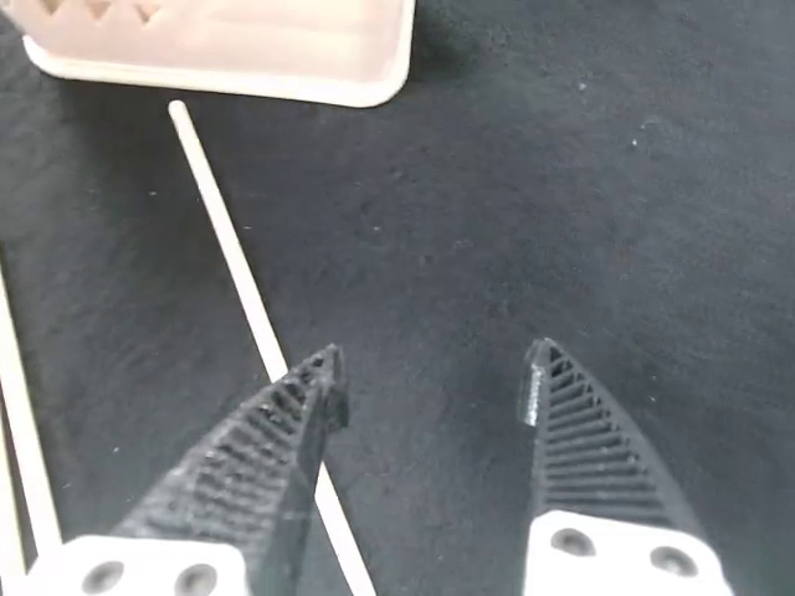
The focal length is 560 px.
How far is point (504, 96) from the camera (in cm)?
21.4
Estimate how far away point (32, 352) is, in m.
0.185
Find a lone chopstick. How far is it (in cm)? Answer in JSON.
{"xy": [224, 236], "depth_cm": 19.7}
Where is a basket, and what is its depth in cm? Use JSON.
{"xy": [249, 62], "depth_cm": 20.4}
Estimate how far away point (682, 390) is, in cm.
18.6
